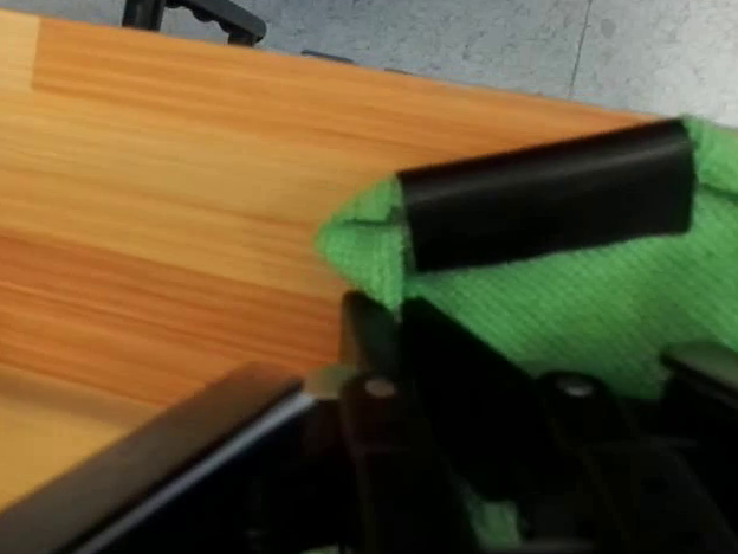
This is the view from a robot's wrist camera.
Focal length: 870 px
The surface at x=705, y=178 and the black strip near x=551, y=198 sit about one inch from each other.
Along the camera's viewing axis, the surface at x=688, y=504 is four inches out.
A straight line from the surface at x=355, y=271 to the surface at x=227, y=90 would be two inches long.
